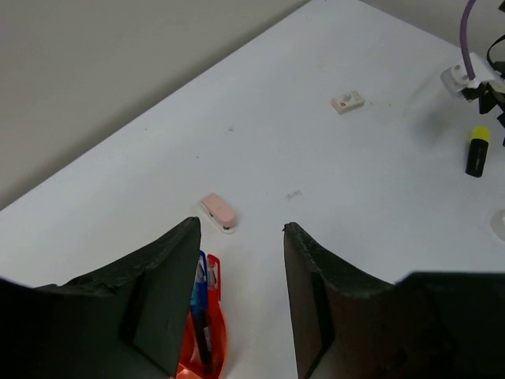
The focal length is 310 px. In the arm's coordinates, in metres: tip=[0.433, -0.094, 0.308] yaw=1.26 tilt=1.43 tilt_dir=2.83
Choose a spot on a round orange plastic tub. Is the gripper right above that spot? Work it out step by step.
Round orange plastic tub: at (219, 343)
Going straight down, the gripper lands at: (245, 323)
Gap right in the image ≈ -0.025 m
Gap up in the image ≈ -0.032 m
Image right, in the arm's axes = (cos(yaw), sin(yaw)) = (cos(1.26), sin(1.26)) = (0.306, 0.952)
Image up, in the arm's axes = (-sin(yaw), cos(yaw)) = (-0.952, 0.306)
Move = gap right × image right + gap up × image up = -0.025 × (0.306, 0.952) + (-0.032) × (-0.952, 0.306) = (0.023, -0.034) m
Target = tip + move = (0.433, -0.094) + (0.023, -0.034) = (0.456, -0.128) m
Length of the move = √(0.023² + (-0.034)²) = 0.041 m
Lined up (within 0.02 m)? 0.041 ≥ 0.02, so no
